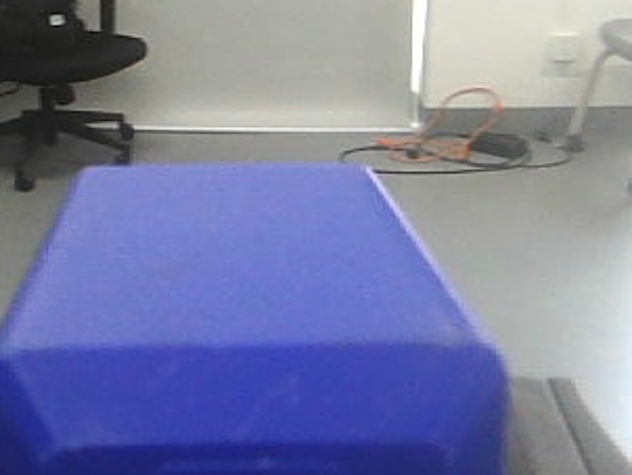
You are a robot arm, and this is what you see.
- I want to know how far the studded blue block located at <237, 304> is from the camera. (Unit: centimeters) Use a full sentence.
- Relative to the camera, the studded blue block located at <237, 304> sits at a depth of 8.8 cm.
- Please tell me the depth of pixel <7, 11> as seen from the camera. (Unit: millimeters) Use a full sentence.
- From the viewpoint of this photo, pixel <7, 11> is 2947 mm away.
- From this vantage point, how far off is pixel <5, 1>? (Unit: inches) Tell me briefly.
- Measured from the camera, pixel <5, 1> is 116.5 in away.
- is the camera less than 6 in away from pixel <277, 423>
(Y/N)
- Y.
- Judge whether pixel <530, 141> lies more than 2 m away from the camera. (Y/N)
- Y.
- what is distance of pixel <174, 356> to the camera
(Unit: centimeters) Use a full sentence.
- Relative to the camera, pixel <174, 356> sits at a depth of 8.0 cm.
